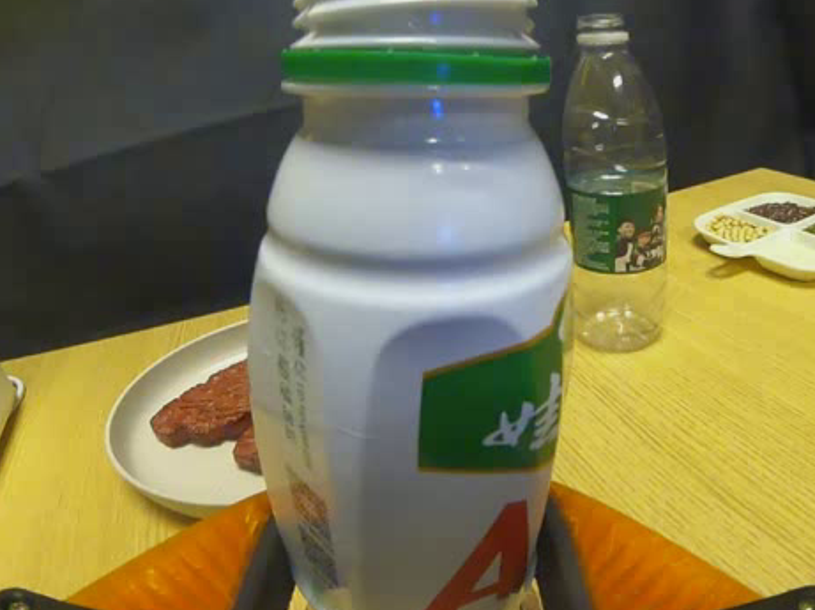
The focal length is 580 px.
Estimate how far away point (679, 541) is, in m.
0.188
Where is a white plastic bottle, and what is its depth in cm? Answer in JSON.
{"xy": [412, 251], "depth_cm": 7.4}
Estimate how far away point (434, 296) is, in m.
0.075
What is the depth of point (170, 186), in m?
0.519
